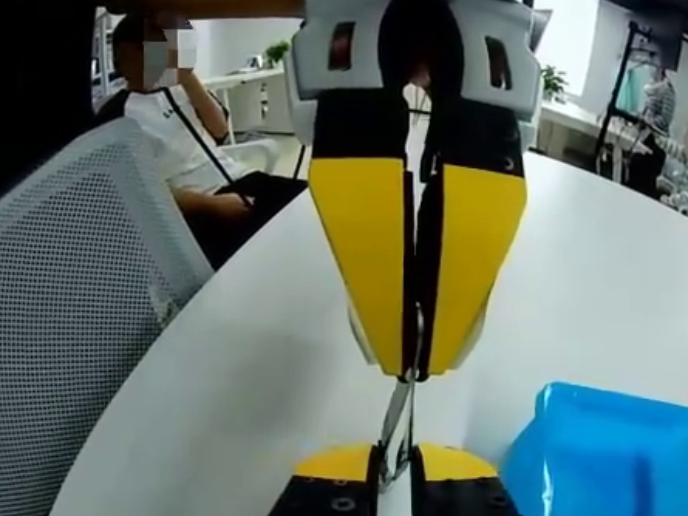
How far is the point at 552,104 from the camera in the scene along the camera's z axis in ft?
6.629

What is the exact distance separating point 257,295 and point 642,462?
29.9 cm

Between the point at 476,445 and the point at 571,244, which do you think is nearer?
the point at 476,445

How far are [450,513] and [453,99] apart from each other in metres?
0.103

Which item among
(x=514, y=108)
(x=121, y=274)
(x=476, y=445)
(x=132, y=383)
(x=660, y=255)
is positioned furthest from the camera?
(x=660, y=255)

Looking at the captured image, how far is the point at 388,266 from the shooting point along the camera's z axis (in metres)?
0.066

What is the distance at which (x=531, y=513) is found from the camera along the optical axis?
8.4cm

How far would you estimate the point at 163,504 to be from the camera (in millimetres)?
118

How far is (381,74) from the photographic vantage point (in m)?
0.076

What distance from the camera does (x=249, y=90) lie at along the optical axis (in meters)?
3.365

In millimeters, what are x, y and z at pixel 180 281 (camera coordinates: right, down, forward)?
(-140, 16, 254)

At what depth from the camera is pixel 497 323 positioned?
0.712ft

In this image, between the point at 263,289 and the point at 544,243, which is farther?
the point at 544,243

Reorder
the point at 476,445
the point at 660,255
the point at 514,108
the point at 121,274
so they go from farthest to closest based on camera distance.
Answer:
the point at 660,255 > the point at 121,274 > the point at 476,445 > the point at 514,108

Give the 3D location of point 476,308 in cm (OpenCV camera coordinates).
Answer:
(2.8, 1.0, 6.4)

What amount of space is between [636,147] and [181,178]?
7.663ft

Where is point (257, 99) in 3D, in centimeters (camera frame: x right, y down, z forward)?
(-107.0, -187.2, 346.2)

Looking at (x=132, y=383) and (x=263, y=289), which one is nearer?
(x=132, y=383)

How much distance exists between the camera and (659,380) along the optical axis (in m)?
0.155

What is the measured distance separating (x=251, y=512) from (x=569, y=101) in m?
4.306

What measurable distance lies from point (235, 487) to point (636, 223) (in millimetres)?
614

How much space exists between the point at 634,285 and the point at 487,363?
233 mm

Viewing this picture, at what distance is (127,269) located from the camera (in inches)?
8.61
